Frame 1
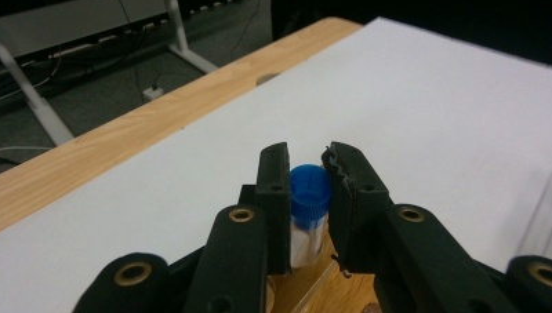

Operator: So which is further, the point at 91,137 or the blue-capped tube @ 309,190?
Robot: The point at 91,137.
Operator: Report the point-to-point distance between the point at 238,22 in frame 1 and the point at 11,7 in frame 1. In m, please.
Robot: 1.206m.
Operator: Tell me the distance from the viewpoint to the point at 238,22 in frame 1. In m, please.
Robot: 2.055m.
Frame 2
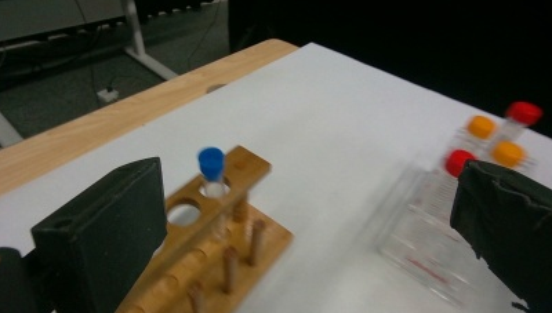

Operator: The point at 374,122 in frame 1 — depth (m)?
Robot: 0.315m.
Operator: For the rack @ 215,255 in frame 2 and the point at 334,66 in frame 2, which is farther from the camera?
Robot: The point at 334,66 in frame 2.
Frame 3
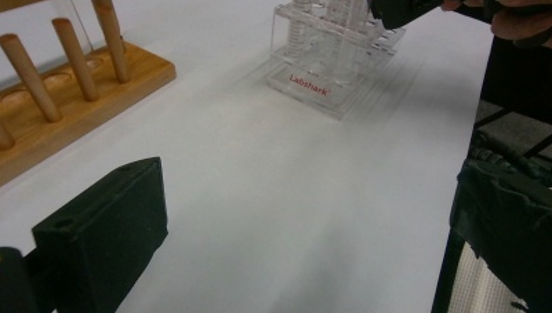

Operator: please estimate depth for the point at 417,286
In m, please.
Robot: 0.168m.
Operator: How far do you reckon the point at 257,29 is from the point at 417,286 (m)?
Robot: 0.315m.
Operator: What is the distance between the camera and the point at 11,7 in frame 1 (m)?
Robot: 1.202m.
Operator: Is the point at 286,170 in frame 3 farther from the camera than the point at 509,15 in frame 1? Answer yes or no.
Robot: No.
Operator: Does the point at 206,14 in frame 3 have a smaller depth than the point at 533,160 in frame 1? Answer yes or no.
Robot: No.
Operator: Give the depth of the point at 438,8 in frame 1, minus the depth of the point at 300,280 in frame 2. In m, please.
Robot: 0.584m.
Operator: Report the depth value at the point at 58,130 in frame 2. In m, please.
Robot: 0.394m.
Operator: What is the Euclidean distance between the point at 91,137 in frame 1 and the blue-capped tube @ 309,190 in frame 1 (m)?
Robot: 0.325m.
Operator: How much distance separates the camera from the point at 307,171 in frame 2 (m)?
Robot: 0.357m.
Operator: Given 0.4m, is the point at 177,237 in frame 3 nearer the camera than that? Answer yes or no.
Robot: Yes.
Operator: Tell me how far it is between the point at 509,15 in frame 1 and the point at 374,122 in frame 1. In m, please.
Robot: 0.684m.
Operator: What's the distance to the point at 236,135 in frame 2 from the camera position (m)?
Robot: 0.392m.
